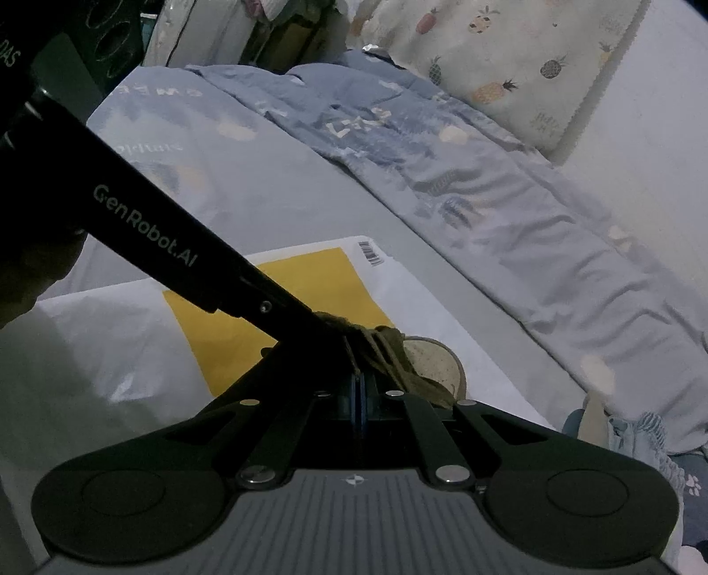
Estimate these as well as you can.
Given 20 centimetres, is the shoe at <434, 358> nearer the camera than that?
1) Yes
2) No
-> 2)
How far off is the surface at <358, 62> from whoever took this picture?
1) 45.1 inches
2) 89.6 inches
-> 1)
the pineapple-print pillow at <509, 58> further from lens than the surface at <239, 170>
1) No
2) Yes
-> 2)
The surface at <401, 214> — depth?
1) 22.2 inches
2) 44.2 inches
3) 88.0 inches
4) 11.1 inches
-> 1)
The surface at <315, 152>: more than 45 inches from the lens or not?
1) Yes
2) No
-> 2)
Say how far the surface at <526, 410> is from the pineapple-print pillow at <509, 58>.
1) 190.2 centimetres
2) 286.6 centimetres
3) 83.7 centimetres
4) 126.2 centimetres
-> 4)
